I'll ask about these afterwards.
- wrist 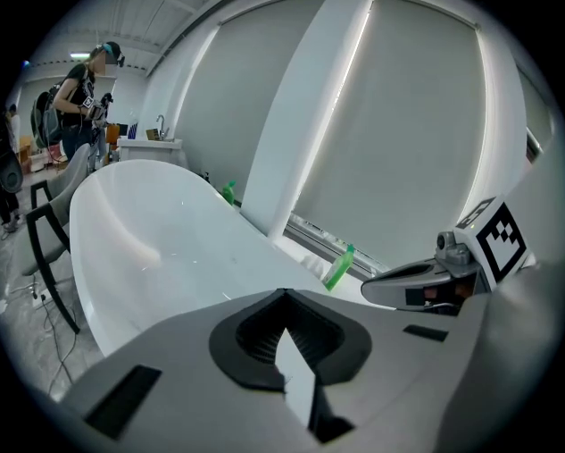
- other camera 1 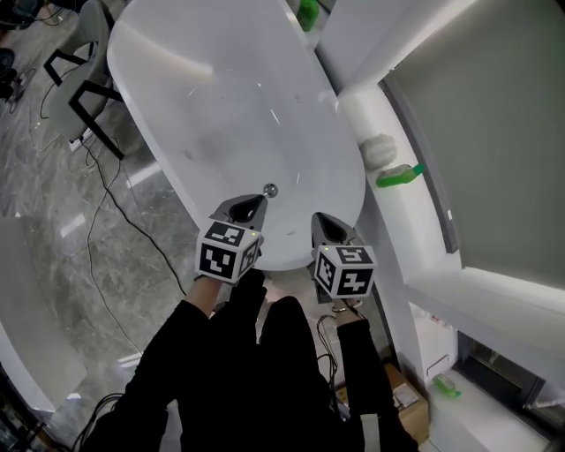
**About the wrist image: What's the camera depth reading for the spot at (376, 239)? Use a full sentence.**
The range from the camera to the spot at (376, 239) is 22.1 inches.

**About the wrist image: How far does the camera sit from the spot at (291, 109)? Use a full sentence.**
The depth of the spot at (291, 109) is 17.2 inches.

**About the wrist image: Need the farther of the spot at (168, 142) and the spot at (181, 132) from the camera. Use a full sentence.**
When the spot at (168, 142) and the spot at (181, 132) are compared by camera distance, the farther is the spot at (181, 132).

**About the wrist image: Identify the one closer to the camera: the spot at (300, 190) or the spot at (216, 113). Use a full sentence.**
Of the spot at (300, 190) and the spot at (216, 113), the shallower in depth is the spot at (300, 190).

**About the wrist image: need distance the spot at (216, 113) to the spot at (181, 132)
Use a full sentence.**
The 3D distance between the spot at (216, 113) and the spot at (181, 132) comes to 24.0 inches.

